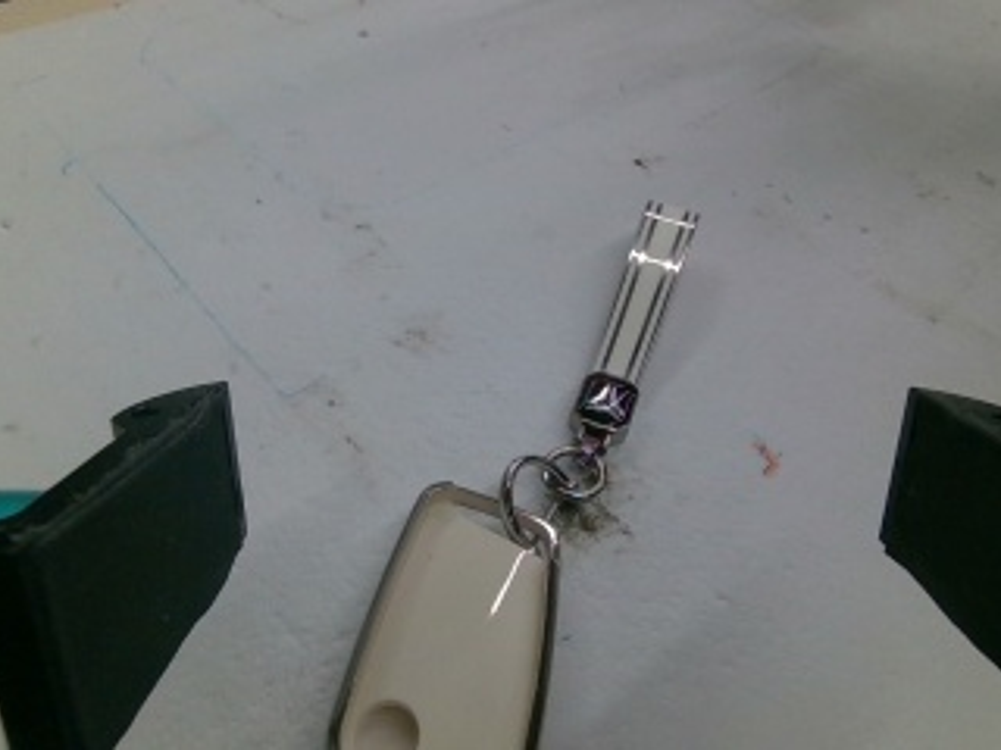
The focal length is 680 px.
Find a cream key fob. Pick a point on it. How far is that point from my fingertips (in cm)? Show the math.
Where the fingertips would meet: pixel (556, 413), depth ≈ 11.2 cm
Cream key fob: pixel (445, 682), depth ≈ 13.5 cm
Forward = object depth - fingertip depth = 13.5 - 11.2 = 2.3 cm
Right of the fingertips ≈ -2.0 cm
Down from the fingertips ≈ 5.6 cm
Total distance = √(forward² + right² + down²) = √(2.3² + (-2.0)² + 5.6²) = 6.4 cm
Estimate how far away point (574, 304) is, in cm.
22.1
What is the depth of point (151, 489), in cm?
7.2
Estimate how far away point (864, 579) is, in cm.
16.7
